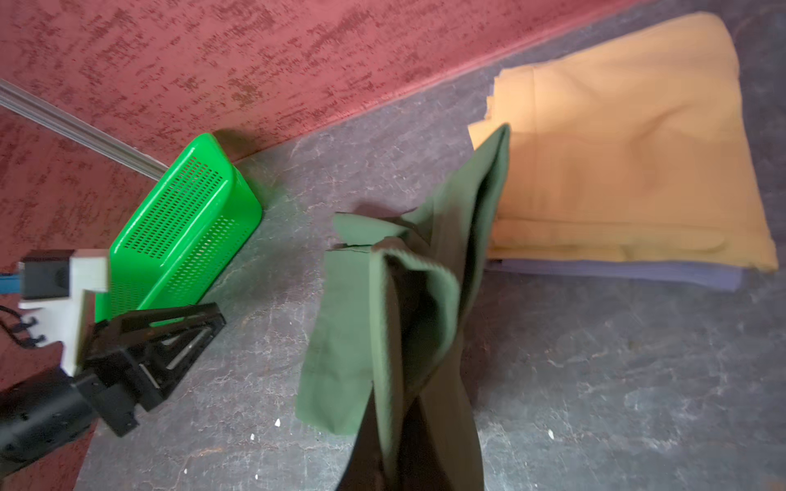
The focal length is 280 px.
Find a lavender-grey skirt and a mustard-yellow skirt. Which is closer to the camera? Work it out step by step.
Lavender-grey skirt: at (617, 271), depth ≈ 25.2 cm
Mustard-yellow skirt: at (630, 170), depth ≈ 21.7 cm
Compare the depths: 21.7 < 25.2
Closer: mustard-yellow skirt
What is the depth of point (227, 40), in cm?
42.7
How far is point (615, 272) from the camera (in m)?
0.25
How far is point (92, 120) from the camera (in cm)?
61.1
